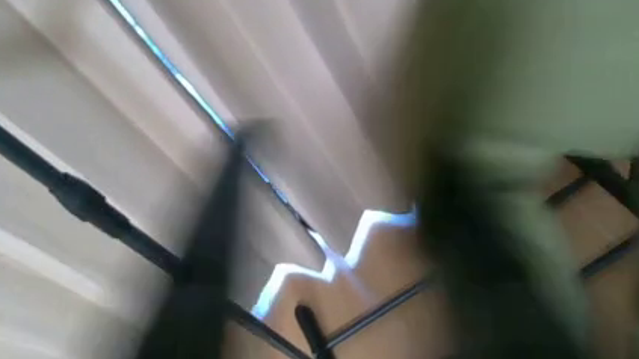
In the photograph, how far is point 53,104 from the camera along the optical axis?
607 millimetres

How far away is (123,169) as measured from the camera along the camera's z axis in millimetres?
729

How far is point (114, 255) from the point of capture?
85.6cm

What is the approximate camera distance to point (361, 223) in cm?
117.1

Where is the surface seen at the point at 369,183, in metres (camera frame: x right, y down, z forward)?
(0.105, 0.007, 1.054)

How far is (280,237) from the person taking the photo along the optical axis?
3.501 ft

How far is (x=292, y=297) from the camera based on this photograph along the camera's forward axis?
120.4 centimetres

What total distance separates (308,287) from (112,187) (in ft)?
1.961

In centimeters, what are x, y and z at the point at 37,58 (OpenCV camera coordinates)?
(-33.1, -14.2, 55.0)

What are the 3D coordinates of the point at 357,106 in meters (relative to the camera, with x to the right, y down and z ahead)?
(0.066, -0.131, 0.874)

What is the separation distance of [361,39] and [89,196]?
1.612ft

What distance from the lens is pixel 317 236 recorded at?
111.5 cm

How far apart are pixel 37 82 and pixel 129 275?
45.9cm

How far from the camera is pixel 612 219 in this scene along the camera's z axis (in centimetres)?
106.2

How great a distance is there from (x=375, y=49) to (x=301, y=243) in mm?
483

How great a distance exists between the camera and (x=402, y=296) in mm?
1120
